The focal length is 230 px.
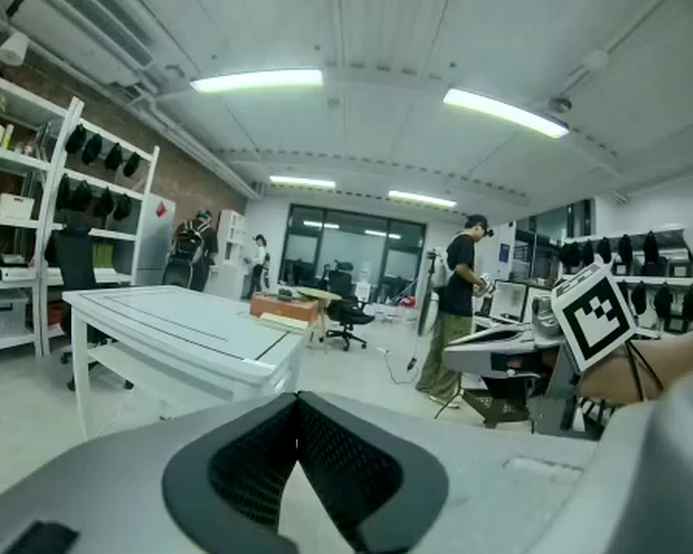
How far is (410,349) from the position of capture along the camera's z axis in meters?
3.564

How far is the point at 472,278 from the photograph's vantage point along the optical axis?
1908mm

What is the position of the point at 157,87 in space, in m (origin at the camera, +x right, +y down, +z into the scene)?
(-2.071, -2.257, 1.683)

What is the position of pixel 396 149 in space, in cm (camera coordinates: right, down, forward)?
(78.6, -186.2, 325.4)

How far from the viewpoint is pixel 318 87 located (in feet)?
6.886

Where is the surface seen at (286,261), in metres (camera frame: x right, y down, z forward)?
(-1.276, -0.332, 4.837)

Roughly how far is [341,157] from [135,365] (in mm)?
3971

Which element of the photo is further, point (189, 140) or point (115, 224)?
point (189, 140)

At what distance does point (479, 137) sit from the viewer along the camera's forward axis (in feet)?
8.410

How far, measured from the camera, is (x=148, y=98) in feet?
5.140

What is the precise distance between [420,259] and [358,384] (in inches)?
137.72

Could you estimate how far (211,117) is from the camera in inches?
101.29

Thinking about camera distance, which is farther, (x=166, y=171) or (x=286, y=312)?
(x=166, y=171)

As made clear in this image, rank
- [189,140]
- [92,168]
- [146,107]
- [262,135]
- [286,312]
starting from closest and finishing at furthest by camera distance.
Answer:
[286,312]
[92,168]
[146,107]
[189,140]
[262,135]

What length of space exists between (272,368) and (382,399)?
1.767 metres

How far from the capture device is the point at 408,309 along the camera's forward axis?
5.178 meters

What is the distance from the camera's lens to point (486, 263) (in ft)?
17.356

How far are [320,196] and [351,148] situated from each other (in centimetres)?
159.0

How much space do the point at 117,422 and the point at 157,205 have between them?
2176 millimetres

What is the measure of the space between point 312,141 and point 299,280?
2720mm

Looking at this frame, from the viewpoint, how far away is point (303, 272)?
4856mm

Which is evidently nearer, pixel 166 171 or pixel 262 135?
pixel 166 171

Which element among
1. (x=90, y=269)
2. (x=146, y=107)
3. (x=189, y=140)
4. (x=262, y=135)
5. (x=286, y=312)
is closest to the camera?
(x=286, y=312)
